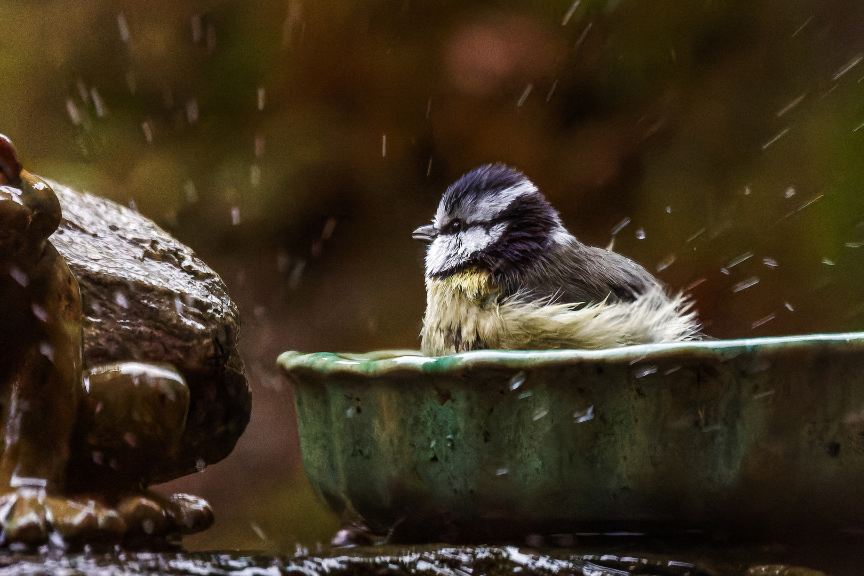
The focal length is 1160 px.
(1) Measure the width of the blue tit from the image. (in millimeters) Answer in JSON.
Solution: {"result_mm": 49}
(2) Tell me the distance between the camera and the wet stone. (in millimeters) Answer in JSON.
Solution: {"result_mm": 328}
(3) How far off is the blue tit from whoever took this picture (millimeters)? Answer in JSON.
Solution: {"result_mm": 379}
(4) Please, the length of the wet stone (millimeters)? Answer in JSON.
Solution: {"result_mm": 93}
